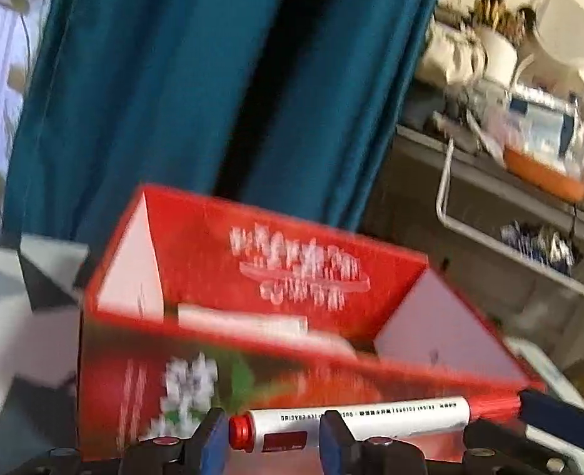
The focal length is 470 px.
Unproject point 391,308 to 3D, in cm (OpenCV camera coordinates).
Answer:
(10.7, 7.5, 49.4)

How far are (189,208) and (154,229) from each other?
0.128 ft

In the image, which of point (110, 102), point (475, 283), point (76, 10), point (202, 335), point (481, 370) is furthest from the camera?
point (475, 283)

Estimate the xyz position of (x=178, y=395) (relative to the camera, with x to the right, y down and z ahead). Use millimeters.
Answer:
(-60, 83, 232)

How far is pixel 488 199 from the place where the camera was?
29.87 inches

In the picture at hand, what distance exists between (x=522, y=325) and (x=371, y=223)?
0.524 meters

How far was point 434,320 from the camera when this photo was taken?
434 mm

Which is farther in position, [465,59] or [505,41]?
[505,41]

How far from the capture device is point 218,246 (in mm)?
440

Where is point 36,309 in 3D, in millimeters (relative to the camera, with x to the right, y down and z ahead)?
(-243, 62, 394)

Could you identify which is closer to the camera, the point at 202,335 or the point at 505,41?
the point at 202,335

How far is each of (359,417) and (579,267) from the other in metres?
0.727

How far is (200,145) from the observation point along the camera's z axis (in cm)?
51.7

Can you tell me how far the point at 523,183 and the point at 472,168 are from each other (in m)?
0.082

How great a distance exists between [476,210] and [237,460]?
0.647 m

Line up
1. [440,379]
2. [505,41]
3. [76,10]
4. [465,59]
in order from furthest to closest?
[505,41], [465,59], [76,10], [440,379]

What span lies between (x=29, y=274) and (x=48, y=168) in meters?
0.135

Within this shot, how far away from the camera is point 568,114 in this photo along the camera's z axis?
830mm

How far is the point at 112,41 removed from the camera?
17.29 inches

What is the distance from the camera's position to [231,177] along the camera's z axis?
22.56 inches

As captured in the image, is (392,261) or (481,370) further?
(392,261)

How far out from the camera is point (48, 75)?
0.435 meters

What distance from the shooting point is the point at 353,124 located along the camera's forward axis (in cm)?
59.1
